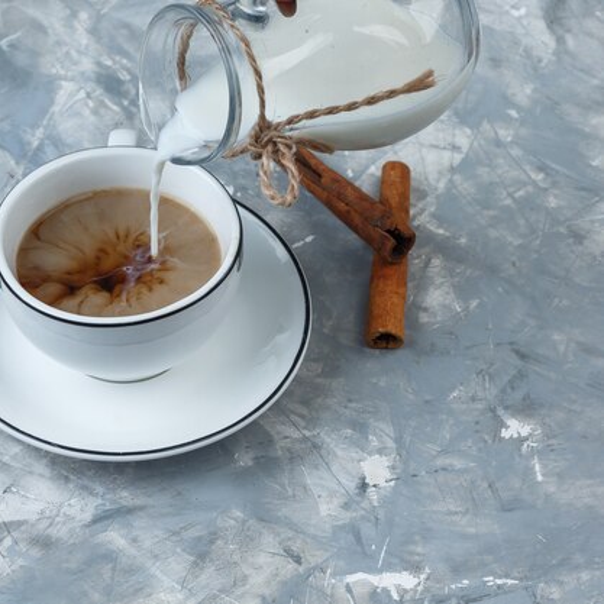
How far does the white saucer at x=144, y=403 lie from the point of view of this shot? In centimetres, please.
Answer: About 65.2 cm.
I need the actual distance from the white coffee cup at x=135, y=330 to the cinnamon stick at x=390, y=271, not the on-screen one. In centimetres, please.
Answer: About 13.8 cm.
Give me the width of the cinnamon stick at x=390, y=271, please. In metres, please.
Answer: About 0.015 m.
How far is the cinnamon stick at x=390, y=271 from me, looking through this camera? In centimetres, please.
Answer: About 70.3 cm.
